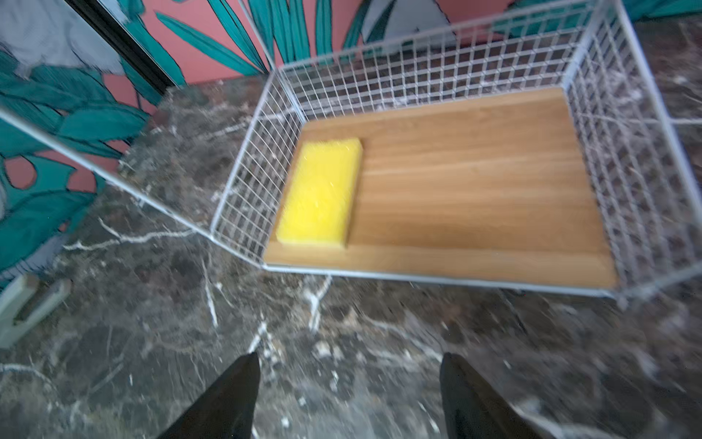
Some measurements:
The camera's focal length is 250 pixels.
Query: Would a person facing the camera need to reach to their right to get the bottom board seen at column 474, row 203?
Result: no
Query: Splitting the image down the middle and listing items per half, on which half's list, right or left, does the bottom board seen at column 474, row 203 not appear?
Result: left
